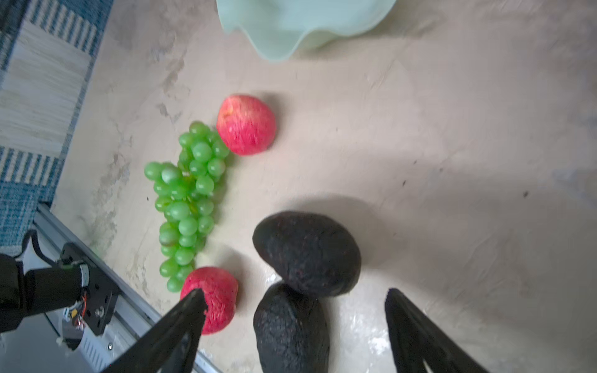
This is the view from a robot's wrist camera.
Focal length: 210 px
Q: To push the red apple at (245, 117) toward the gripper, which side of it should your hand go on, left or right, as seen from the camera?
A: Left.
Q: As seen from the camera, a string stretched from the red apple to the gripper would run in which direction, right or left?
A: Right.
